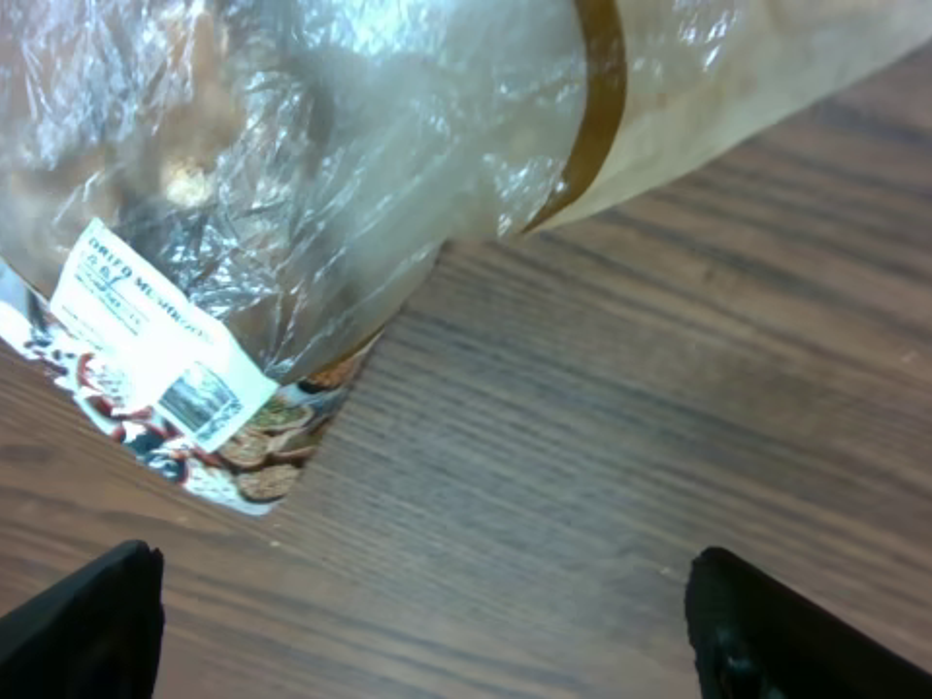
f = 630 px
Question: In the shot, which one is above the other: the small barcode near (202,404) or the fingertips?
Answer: The small barcode near (202,404) appears above the fingertips in the shot.

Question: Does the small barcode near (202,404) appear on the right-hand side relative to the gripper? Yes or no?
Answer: No.

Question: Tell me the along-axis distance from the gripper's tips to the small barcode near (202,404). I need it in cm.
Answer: Around 4.7 cm forward.

